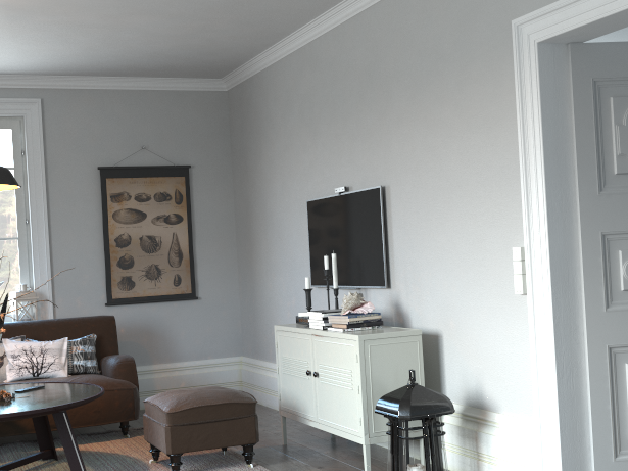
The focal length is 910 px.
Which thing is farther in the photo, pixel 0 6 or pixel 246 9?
pixel 246 9

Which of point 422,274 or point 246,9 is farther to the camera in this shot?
point 246,9

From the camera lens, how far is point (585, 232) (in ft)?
13.6

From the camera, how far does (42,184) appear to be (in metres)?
7.11

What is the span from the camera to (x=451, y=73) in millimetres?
4750

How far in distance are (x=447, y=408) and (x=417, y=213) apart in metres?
1.22

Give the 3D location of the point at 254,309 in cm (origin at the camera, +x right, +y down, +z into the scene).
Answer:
(-49, 61, 748)

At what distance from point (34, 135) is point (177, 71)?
1.25 meters

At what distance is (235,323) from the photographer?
7.77 m

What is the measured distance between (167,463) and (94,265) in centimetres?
250

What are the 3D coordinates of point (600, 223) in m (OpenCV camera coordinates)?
(1.29, -0.05, 4.16)

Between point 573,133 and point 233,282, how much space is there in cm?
416

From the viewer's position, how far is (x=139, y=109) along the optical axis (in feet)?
24.6

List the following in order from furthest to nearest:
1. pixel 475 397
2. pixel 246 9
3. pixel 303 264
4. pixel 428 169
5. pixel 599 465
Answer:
pixel 303 264, pixel 246 9, pixel 428 169, pixel 475 397, pixel 599 465

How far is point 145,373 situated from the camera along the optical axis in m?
7.39

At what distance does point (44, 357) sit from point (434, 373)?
2.79 meters

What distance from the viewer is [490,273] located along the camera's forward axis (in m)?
4.52

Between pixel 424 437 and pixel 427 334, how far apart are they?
0.86 metres

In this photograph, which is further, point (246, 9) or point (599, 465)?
point (246, 9)

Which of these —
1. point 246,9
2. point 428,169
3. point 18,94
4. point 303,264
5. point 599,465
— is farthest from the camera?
point 18,94

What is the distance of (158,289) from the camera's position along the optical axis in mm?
7470

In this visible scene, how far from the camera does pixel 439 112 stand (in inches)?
192

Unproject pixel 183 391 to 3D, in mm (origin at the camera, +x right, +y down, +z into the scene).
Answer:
(-754, 901, 5165)
